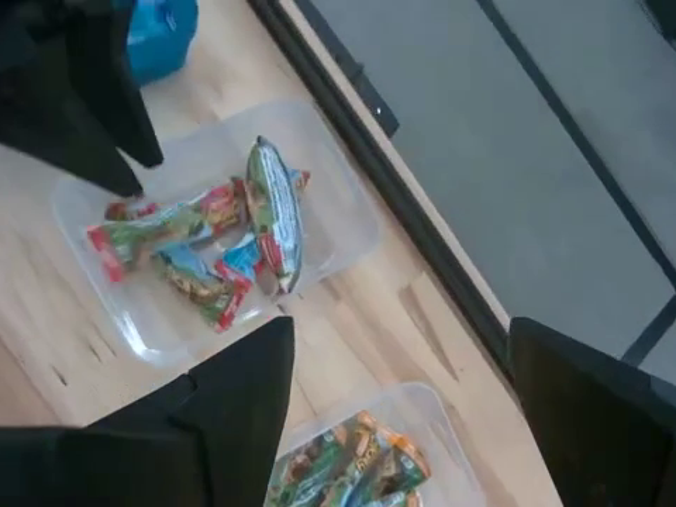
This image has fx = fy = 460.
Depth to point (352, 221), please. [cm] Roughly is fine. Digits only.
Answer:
44
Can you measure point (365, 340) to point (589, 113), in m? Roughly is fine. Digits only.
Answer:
1.93
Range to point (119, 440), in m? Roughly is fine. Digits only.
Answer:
0.04
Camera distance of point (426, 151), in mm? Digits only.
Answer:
1609
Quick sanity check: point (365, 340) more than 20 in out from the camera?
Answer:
no
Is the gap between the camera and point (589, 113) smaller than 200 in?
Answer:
yes
